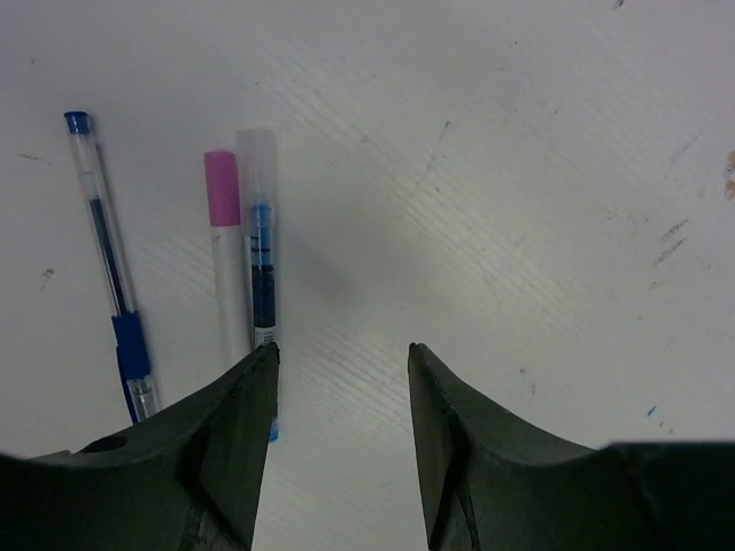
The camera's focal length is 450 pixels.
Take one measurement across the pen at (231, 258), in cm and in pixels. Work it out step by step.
Physical span: about 1.4 cm
Edges: (214, 260), (244, 257)
Apparent span = sqrt((244 - 214)^2 + (260 - 257)^2) = 30 px
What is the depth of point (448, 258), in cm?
20.7
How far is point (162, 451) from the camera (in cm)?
6.8
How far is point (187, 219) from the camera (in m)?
0.19
